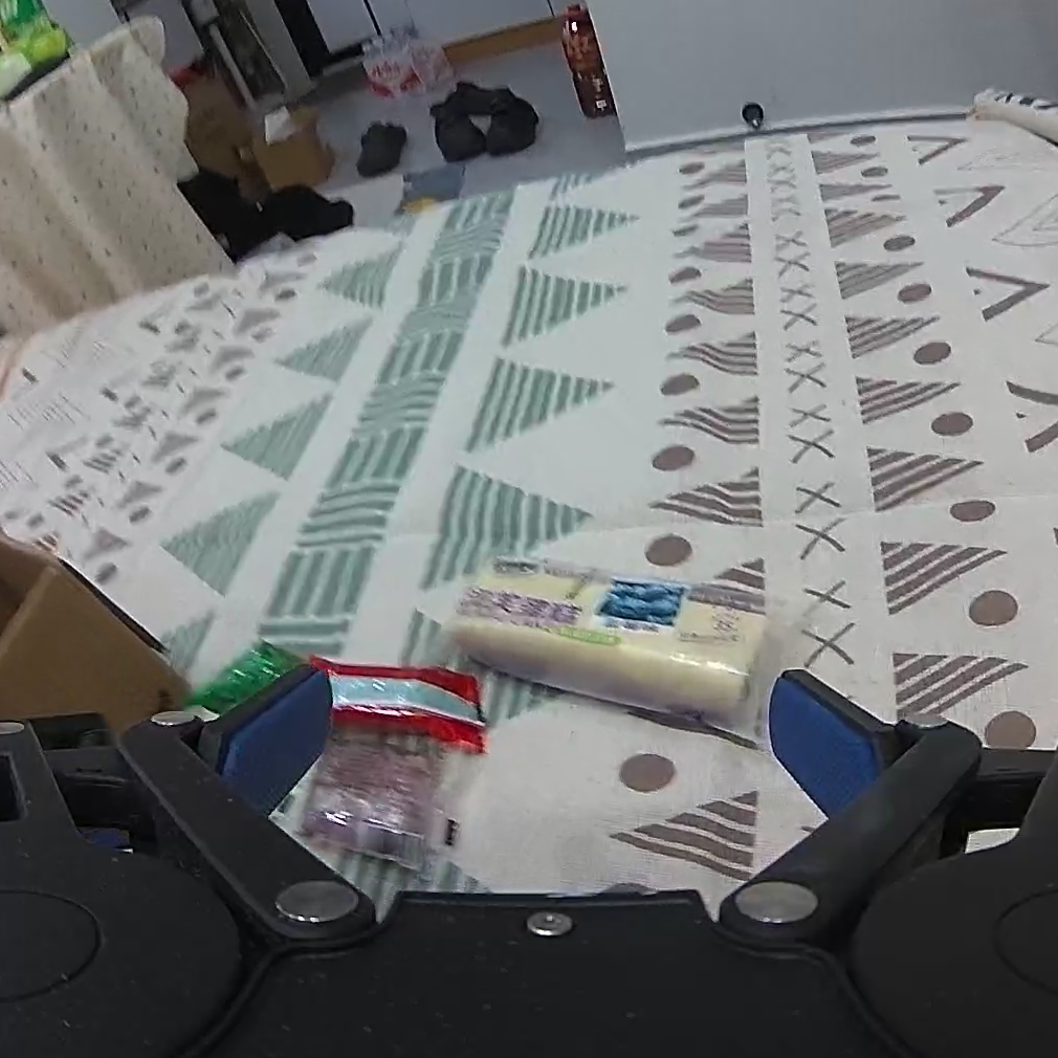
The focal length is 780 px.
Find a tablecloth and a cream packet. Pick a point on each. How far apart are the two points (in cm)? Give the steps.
Tablecloth: pixel (1052, 386), depth ≈ 27.9 cm
Cream packet: pixel (612, 637), depth ≈ 24.8 cm
Offset in the image plane ≈ 21.2 cm
Depth offset = 27.9 − 24.8 = 3.1 cm
Straight-line distance = √(offset in the image plane² + depth offset²) = √(21.2² + 3.1²) = 21.4 cm
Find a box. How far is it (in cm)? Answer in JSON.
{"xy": [78, 647], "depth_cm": 25.4}
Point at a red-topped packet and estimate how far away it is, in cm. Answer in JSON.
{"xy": [402, 710], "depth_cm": 25.7}
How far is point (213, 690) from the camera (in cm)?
26.9
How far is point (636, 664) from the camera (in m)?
0.24
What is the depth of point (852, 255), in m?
0.38
